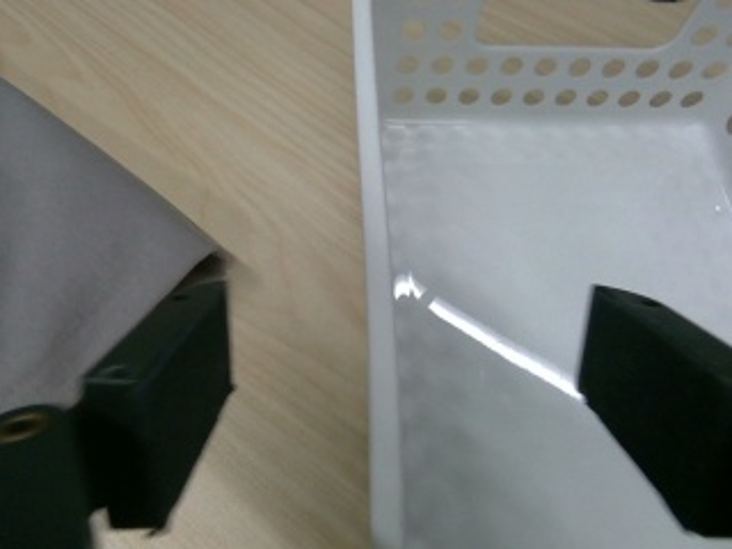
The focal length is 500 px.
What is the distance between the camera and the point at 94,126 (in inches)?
8.42

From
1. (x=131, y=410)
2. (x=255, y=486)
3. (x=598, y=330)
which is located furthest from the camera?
(x=255, y=486)

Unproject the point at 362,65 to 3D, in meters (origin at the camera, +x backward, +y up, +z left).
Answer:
(-0.135, 0.057, 0.001)

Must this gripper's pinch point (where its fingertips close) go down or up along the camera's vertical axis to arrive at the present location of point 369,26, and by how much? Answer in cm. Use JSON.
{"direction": "up", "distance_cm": 7.7}

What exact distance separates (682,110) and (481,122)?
0.301 ft

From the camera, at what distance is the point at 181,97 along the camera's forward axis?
222mm

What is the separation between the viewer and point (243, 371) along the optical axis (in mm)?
171

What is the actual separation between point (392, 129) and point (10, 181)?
0.496ft

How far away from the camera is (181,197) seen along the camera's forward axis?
20.0 centimetres

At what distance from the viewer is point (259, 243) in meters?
0.192

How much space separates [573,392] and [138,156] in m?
0.195

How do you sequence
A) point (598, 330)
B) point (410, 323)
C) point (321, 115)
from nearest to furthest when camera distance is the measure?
point (598, 330) < point (410, 323) < point (321, 115)

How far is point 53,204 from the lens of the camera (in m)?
0.174

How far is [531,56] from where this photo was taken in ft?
0.655

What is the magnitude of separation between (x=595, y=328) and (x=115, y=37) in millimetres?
252

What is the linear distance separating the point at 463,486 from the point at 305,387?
6.1 centimetres

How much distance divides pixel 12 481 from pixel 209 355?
35 millimetres

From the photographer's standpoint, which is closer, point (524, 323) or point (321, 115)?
point (524, 323)

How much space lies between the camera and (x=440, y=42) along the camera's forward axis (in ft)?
0.624

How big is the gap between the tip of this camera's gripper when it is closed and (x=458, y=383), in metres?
0.076

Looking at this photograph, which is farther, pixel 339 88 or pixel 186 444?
pixel 339 88

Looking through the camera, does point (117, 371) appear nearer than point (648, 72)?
Yes

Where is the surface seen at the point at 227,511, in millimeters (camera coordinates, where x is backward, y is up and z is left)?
(-152, -73, 43)

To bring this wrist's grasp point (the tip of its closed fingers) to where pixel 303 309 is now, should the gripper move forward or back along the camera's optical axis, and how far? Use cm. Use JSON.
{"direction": "forward", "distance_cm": 6.9}

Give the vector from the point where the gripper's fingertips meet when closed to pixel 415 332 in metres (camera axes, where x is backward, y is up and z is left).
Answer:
(-0.070, -0.015, -0.011)

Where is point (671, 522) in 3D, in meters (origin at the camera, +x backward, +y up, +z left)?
(-0.160, -0.079, -0.097)

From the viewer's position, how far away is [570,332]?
0.186m
